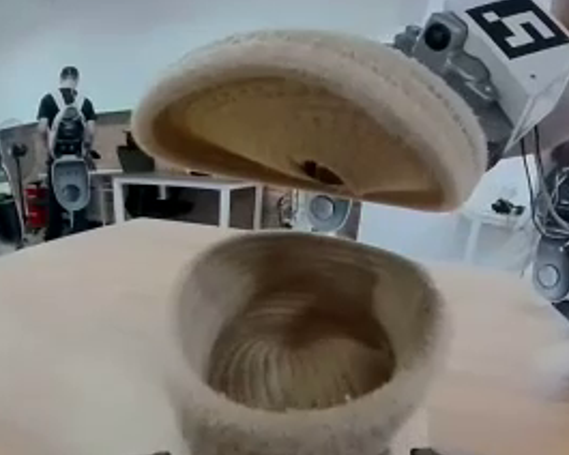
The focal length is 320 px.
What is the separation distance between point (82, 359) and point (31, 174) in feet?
17.161

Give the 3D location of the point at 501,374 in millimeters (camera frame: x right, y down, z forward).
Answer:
(176, 111, 212)

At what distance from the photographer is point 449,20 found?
18.2 centimetres

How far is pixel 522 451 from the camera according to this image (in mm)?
134

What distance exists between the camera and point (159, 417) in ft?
0.519

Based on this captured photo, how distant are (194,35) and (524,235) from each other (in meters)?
3.539

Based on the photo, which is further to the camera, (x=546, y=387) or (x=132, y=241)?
(x=132, y=241)

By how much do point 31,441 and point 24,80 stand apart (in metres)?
5.520

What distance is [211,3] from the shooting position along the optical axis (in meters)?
3.011

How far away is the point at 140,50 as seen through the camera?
10.834 ft

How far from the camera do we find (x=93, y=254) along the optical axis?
1.513 ft

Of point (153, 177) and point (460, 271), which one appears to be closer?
point (460, 271)

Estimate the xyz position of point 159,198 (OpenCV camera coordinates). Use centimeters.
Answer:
(-128.2, -32.7, 330.0)

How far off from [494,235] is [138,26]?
13.365 ft

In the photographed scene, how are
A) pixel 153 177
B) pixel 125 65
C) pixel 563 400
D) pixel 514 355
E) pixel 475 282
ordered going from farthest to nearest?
pixel 125 65
pixel 153 177
pixel 475 282
pixel 514 355
pixel 563 400

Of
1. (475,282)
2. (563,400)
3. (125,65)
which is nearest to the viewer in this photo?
(563,400)

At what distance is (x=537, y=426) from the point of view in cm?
15.3

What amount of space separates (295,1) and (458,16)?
327.3cm

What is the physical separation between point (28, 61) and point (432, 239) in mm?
5421

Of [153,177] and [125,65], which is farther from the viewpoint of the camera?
[125,65]

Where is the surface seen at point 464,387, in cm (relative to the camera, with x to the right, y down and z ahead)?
(13.2, 11.1, 19.5)

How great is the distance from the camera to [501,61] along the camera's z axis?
0.546 feet

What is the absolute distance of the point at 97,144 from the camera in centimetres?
374.2
